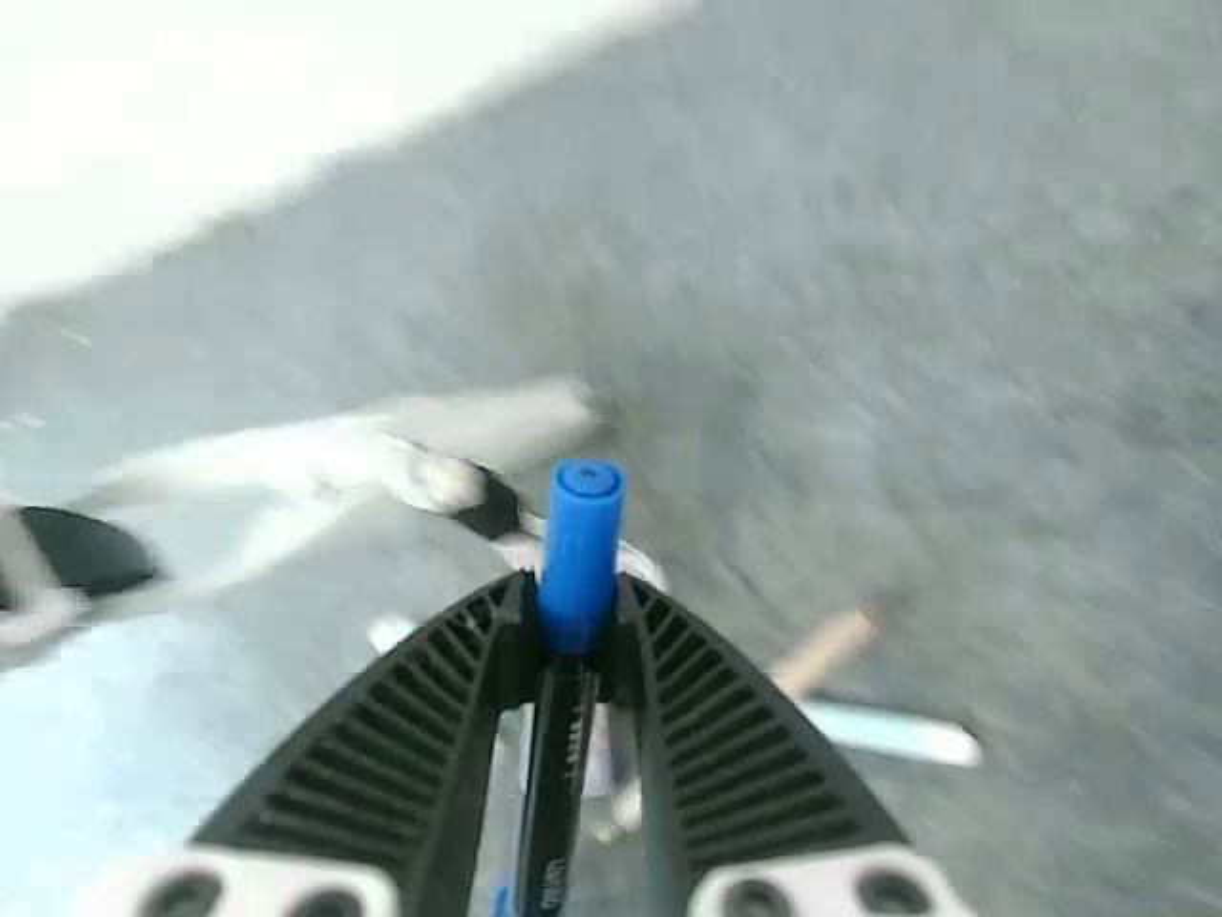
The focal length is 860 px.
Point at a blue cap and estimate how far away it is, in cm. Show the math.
Location: (587, 488)
Edges: (569, 654), (592, 461)
Size in pixels = √((592 − 569)² + (654 − 461)²) = 194 px
Real size ≈ 2.8 cm
Distance = focal length × real size ÷ size in pixels = 860 × 2.8 ÷ 194 = 12.4 cm
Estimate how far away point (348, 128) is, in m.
0.508
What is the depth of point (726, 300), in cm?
39.2
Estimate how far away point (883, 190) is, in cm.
37.5
